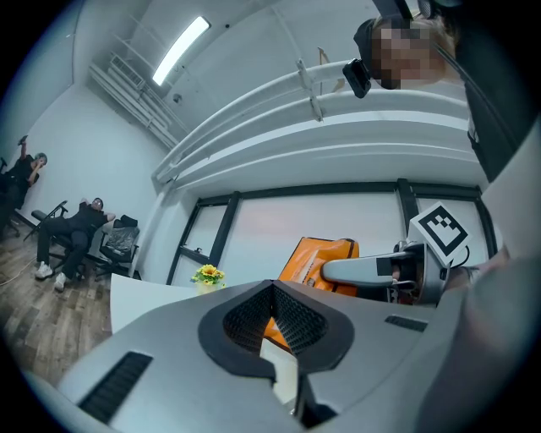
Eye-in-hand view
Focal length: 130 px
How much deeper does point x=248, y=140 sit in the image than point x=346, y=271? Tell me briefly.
Compared with point x=346, y=271, point x=248, y=140 is farther from the lens by 1.09 m.
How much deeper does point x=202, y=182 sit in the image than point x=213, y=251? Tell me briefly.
Compared with point x=213, y=251, point x=202, y=182 is farther from the lens by 0.34 m.
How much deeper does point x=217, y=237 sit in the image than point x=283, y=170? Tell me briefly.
Compared with point x=283, y=170, point x=217, y=237 is farther from the lens by 0.29 m.
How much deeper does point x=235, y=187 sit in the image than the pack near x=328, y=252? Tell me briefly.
Compared with the pack near x=328, y=252, point x=235, y=187 is farther from the lens by 1.35 m.
